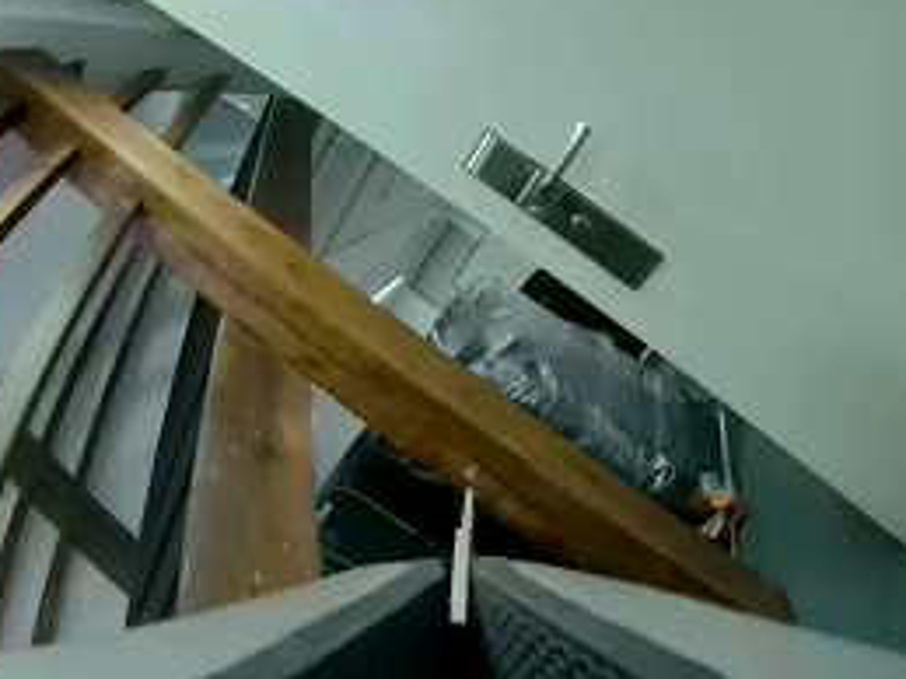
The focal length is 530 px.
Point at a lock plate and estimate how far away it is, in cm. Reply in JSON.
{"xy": [564, 197], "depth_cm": 80.7}
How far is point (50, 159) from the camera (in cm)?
92.9
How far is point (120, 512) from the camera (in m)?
1.797
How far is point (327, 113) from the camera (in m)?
0.861
